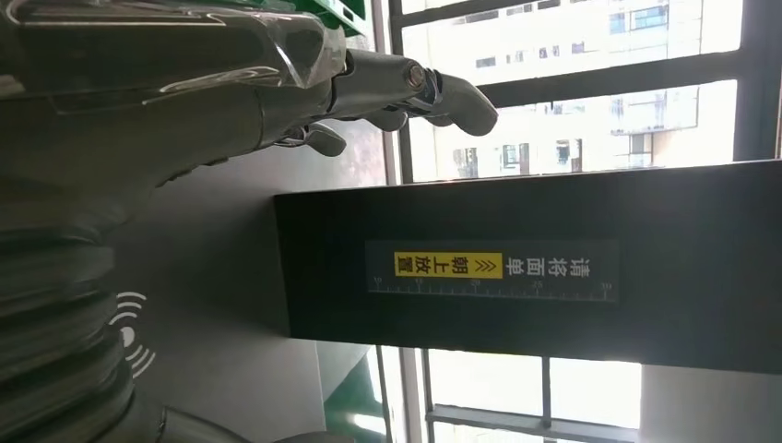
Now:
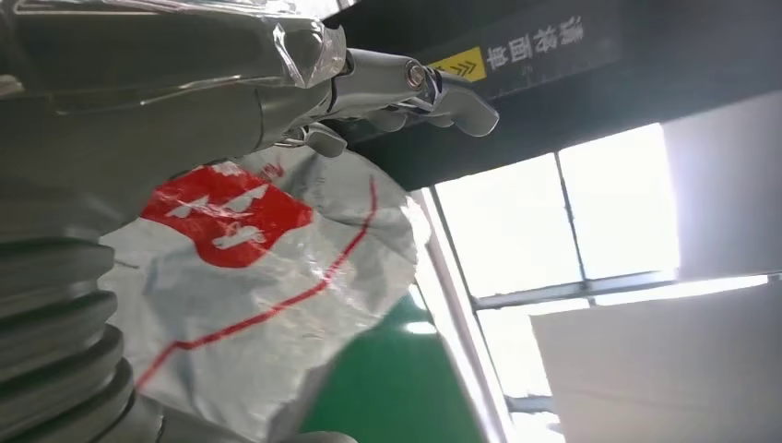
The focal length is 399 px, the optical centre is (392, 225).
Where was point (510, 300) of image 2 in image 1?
[468, 417]
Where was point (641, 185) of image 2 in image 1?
hidden
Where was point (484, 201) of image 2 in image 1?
hidden
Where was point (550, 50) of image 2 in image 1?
[560, 276]
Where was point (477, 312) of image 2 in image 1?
[433, 422]
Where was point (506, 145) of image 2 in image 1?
[505, 337]
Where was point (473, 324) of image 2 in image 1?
[424, 432]
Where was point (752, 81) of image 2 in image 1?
[720, 356]
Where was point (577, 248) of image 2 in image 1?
[546, 383]
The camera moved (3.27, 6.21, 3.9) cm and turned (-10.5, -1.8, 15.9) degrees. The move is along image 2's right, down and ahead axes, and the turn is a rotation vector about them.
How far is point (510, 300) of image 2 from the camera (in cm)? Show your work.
Same point in image 1: (468, 417)
Lens distortion: small
Without the rotation = (468, 417) rotated by (10.5, 1.8, -15.9) degrees = (513, 308)
Disparity in y = 308 - 300 = 8 px, too small to triangulate
Depth by eye: about 241.6 cm
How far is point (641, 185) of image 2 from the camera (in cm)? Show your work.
Same point in image 1: hidden, so can't triangulate
Depth by eye: about 196.2 cm
